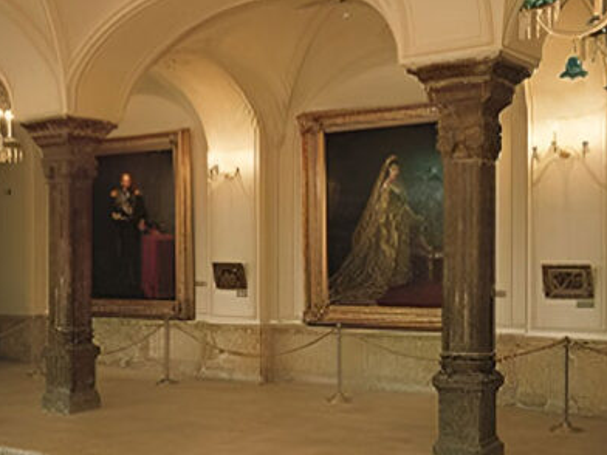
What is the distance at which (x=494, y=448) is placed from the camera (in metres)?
7.88

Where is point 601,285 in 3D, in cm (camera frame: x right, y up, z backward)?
(310, -59, -1030)

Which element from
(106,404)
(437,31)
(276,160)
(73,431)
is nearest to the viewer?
(437,31)

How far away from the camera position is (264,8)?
11861mm

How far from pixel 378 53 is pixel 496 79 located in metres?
4.50

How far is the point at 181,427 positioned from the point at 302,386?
3.27m

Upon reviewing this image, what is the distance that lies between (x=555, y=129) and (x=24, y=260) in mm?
8911

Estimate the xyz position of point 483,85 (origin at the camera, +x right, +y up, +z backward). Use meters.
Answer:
(1.42, 1.12, -7.63)

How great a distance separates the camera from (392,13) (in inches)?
310

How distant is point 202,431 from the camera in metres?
9.40

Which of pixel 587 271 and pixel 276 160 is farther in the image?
pixel 276 160

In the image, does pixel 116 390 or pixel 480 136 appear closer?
pixel 480 136

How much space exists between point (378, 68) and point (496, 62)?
464cm

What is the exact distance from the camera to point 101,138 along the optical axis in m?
10.8

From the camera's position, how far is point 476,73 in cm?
763

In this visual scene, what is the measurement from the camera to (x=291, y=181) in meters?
13.0

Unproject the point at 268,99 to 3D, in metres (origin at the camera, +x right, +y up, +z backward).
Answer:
(-0.47, 1.72, -12.87)

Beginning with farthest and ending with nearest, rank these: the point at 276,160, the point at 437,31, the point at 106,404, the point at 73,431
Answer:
1. the point at 276,160
2. the point at 106,404
3. the point at 73,431
4. the point at 437,31

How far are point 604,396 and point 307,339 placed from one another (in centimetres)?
396

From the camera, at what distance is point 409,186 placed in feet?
39.4

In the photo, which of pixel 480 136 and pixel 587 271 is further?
pixel 587 271

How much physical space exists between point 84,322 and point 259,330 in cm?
302

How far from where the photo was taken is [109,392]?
12.1 m
